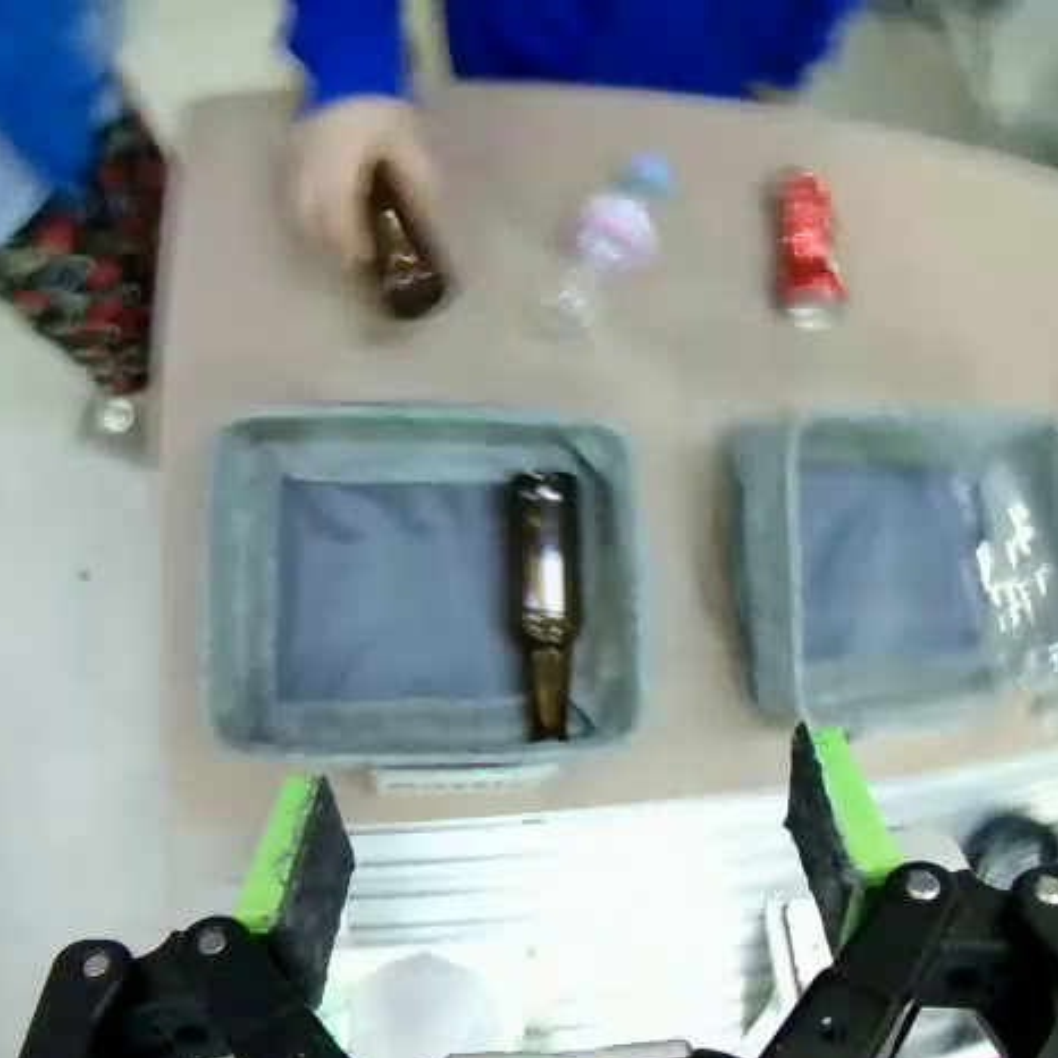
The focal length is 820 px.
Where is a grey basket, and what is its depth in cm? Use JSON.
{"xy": [357, 636], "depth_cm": 57.7}
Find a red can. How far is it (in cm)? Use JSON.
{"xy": [807, 273], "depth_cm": 62.2}
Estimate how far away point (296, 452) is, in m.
0.567
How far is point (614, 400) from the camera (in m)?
0.625
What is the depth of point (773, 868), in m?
0.753
